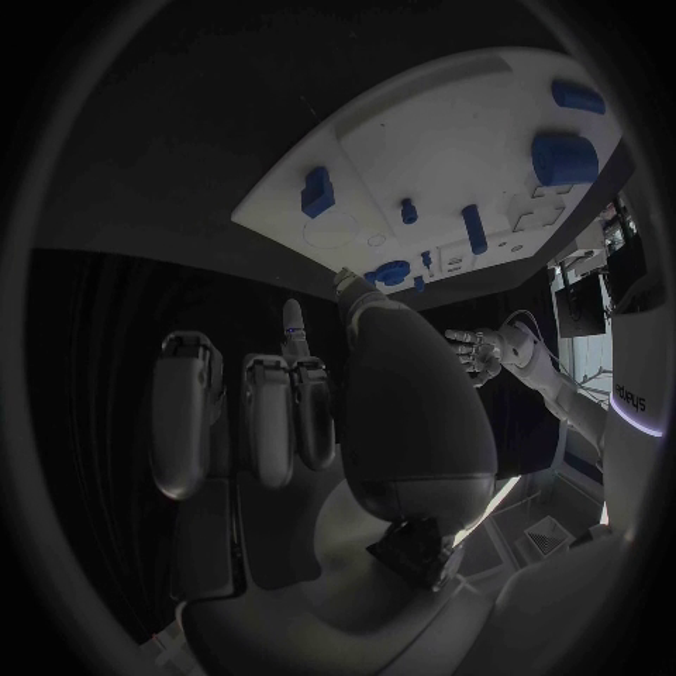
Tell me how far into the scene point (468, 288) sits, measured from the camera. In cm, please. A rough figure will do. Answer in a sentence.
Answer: The estimated depth of point (468, 288) from the camera is 49 cm.
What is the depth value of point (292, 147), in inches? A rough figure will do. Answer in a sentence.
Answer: In camera coordinates, point (292, 147) has a depth of 4 in.
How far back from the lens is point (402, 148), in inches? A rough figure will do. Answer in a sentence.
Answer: The range from the camera to point (402, 148) is 4 in.
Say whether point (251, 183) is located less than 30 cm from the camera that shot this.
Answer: Yes
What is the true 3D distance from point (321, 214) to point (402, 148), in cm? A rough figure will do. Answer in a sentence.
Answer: The estimated distance from point (402, 148) to point (321, 214) is 9 cm.
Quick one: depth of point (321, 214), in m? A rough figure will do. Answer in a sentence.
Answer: The estimated depth of point (321, 214) from the camera is 0.17 m.
